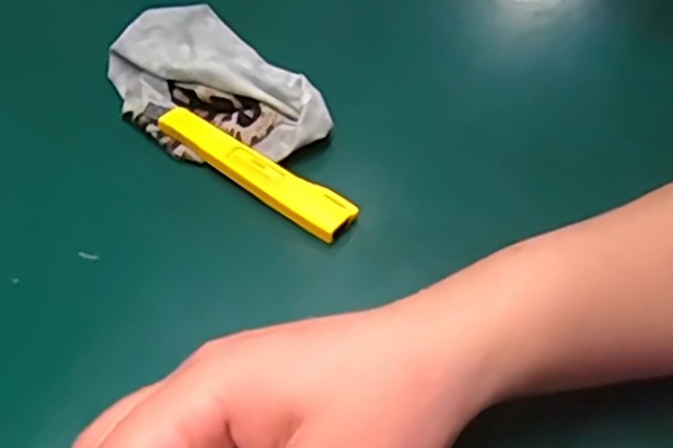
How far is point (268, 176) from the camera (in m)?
0.356
